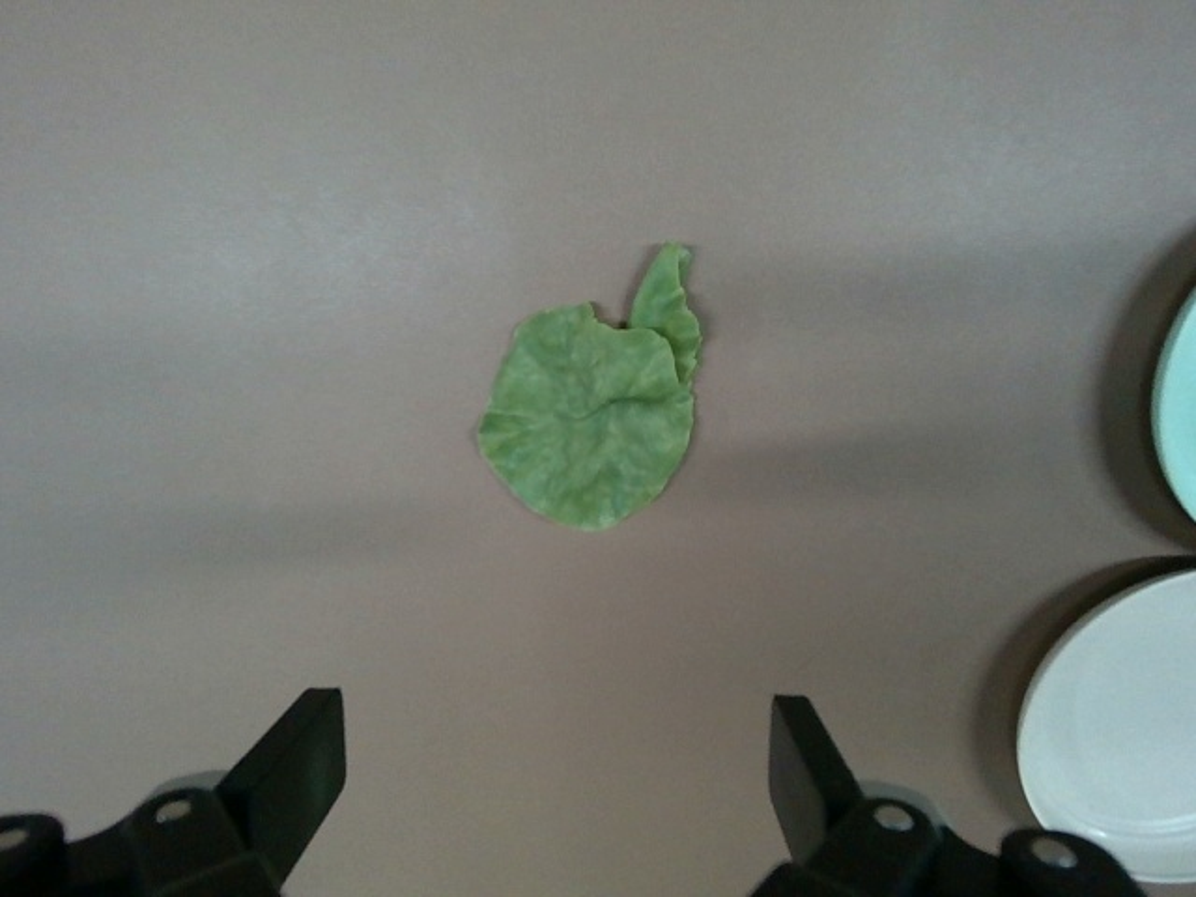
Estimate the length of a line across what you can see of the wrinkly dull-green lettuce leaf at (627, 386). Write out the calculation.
Real size: about 9.6 cm
Edge pixels: (510, 347), (692, 408)
Apparent size = sqrt((692 - 510)^2 + (408 - 347)^2) = 192 px
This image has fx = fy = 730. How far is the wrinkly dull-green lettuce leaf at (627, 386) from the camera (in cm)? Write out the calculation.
Depth = focal length * real size / apparent size = 730 * 9.6 / 192 = 36.5 cm
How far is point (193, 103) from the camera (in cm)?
33.8
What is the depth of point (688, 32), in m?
0.330
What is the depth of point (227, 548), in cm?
39.4
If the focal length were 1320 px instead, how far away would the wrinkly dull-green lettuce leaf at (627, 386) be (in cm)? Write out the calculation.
Depth = focal length * real size / apparent size = 1320 * 9.6 / 192 = 66.0 cm
